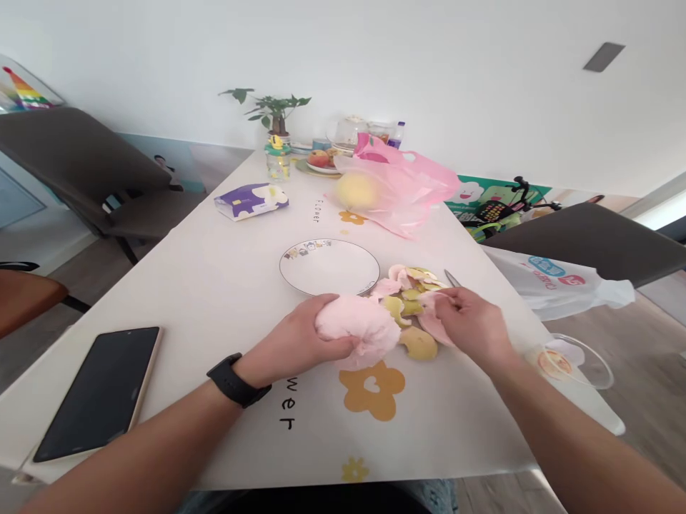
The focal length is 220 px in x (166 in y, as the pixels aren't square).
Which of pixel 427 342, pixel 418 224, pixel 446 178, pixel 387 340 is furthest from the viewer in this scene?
pixel 418 224

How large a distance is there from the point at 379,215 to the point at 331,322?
1.514ft

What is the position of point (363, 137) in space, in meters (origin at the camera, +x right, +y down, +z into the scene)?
(0.064, -0.511, 0.715)

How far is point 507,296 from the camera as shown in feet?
1.655

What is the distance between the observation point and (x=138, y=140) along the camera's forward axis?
124.2 cm

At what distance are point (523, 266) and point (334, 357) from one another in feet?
2.688

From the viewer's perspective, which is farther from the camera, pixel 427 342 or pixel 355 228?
pixel 355 228

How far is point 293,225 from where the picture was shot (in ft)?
2.056

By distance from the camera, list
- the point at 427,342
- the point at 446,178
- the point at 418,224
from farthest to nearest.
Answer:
the point at 418,224 > the point at 446,178 > the point at 427,342

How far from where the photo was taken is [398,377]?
1.090ft

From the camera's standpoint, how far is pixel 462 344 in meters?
0.248

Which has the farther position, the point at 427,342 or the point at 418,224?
the point at 418,224

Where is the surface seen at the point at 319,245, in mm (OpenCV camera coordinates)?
(-58, -37, 531)

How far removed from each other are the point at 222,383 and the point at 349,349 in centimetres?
13.9

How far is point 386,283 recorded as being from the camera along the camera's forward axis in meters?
0.440

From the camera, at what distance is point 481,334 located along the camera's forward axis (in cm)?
24.4

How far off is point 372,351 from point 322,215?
0.530 metres

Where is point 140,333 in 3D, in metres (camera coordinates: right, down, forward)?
(-0.301, 0.150, 0.324)

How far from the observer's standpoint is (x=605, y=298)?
0.574 metres

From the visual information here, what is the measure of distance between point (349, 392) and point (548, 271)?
0.818 m

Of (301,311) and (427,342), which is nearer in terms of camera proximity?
(301,311)

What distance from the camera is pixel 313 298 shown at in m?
0.314

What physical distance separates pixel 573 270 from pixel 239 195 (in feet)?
3.351
